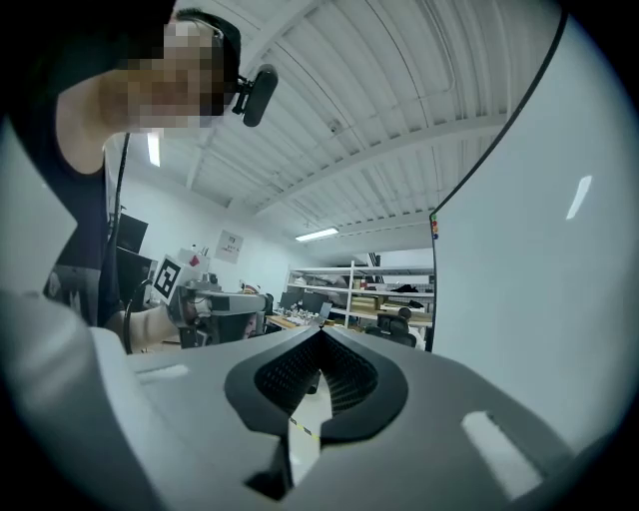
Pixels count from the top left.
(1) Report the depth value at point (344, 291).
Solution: 9.3 feet
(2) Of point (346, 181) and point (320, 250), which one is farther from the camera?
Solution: point (320, 250)
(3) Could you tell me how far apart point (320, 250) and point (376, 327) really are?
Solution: 10.5 feet
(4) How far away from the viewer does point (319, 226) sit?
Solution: 11.9 feet
